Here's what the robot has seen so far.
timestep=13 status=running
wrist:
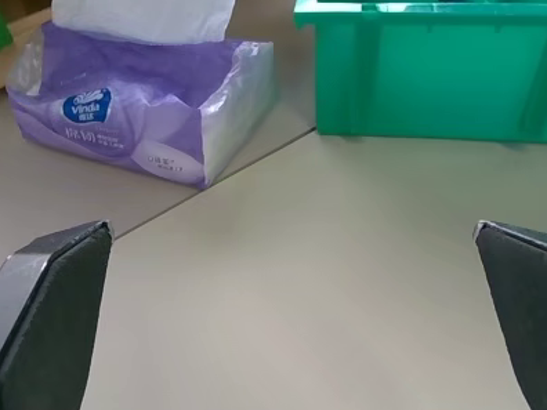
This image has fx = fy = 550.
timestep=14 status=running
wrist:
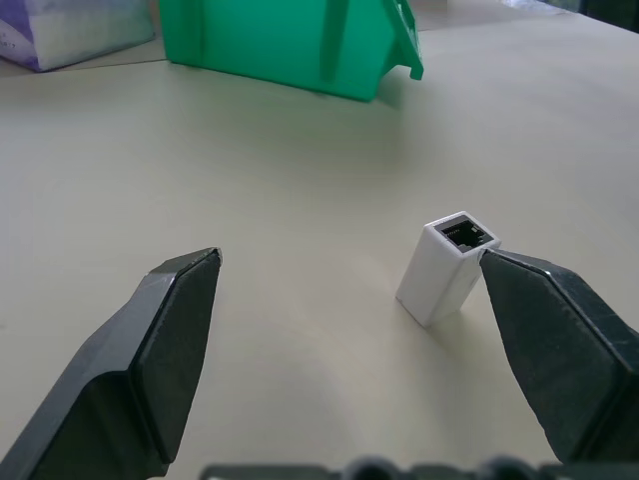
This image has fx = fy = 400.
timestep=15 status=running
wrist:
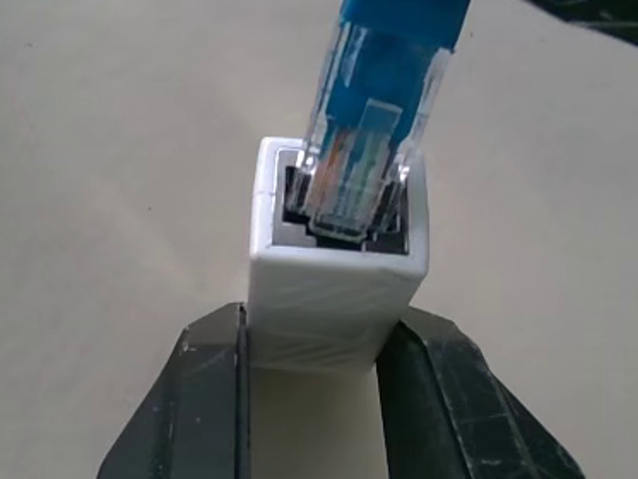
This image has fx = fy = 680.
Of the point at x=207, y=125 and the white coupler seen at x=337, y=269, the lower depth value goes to the white coupler seen at x=337, y=269.
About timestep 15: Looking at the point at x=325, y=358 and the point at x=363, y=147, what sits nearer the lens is the point at x=363, y=147.
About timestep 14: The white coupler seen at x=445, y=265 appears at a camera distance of 12cm.
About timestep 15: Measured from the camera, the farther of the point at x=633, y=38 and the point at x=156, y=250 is the point at x=156, y=250.
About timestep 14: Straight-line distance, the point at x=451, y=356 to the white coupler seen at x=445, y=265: 4cm.
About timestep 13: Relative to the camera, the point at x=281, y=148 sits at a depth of 30cm.
